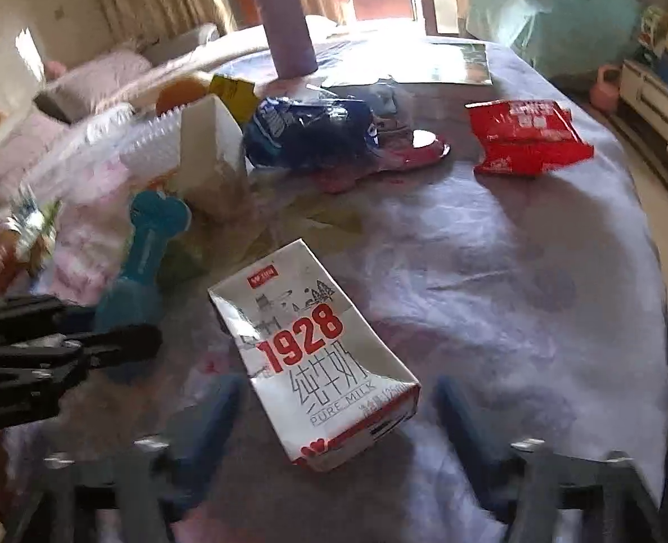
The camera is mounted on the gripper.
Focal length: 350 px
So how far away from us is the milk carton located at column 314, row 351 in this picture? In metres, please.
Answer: 0.109 metres
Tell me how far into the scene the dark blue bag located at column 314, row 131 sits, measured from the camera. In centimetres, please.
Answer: 19.5 centimetres
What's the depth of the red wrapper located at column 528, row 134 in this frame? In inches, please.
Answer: 6.5 inches
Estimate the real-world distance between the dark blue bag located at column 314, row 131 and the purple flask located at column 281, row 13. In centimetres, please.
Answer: 30.9 centimetres
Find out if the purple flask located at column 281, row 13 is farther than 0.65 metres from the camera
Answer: No
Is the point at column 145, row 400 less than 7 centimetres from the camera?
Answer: No
